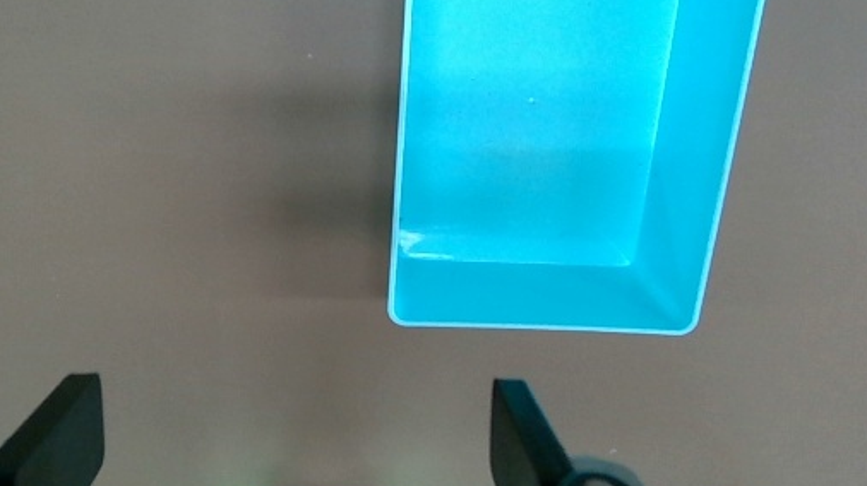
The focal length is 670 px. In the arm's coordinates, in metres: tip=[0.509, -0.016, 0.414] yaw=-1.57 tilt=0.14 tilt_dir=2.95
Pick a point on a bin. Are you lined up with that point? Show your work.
Bin: at (730, 103)
Going straight down, the gripper lands at: (341, 103)
Offset right in the image ~ 0.279 m
Offset up in the image ~ 0.013 m
Image right, in the arm's axes = (cos(yaw), sin(yaw)) = (cos(-1.57), sin(-1.57)) = (0.001, -1.000)
Image up, in the arm's axes = (-sin(yaw), cos(yaw)) = (1.000, 0.001)
Move = offset right * image right + offset up * image up = 0.279 * (0.001, -1.000) + 0.013 * (1.000, 0.001) = (0.013, -0.279) m
Target = tip + move = (0.509, -0.016) + (0.013, -0.279) = (0.522, -0.295) m
Distance to move = sqrt(0.013**2 + (-0.279)**2) = 0.279 m
Lined up (within 0.02 m)? 0.279 >= 0.02, so no
